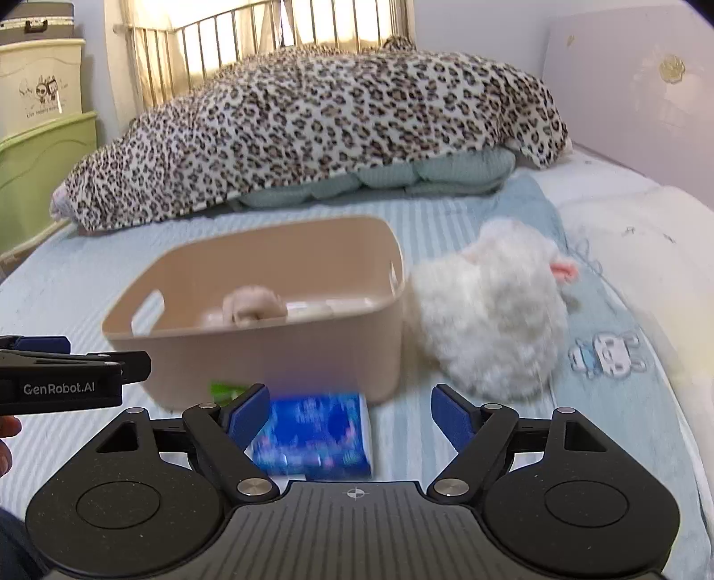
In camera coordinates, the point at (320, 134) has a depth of 0.654 m.
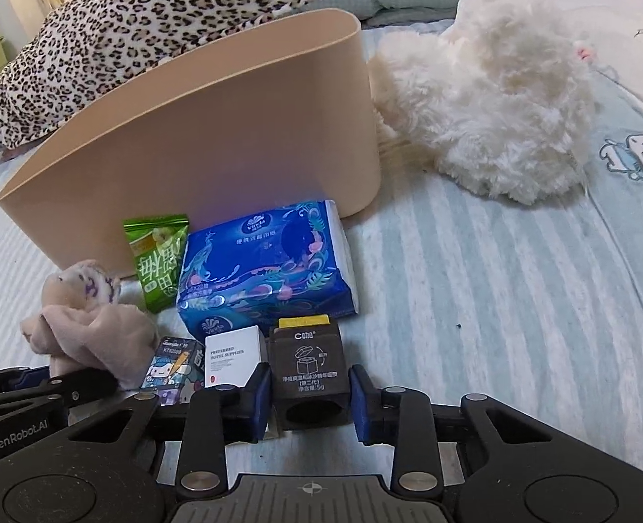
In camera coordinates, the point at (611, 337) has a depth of 0.150 m.
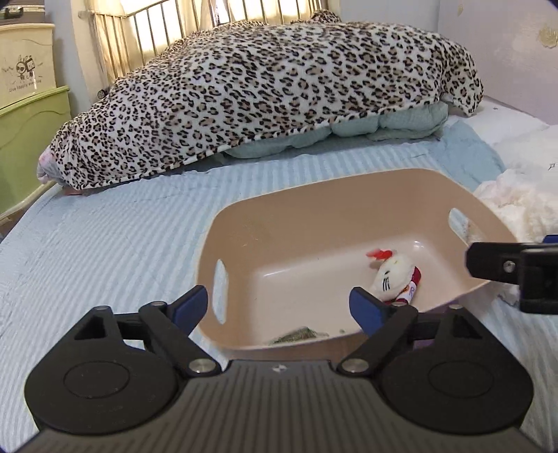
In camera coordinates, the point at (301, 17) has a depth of 1.426 m.
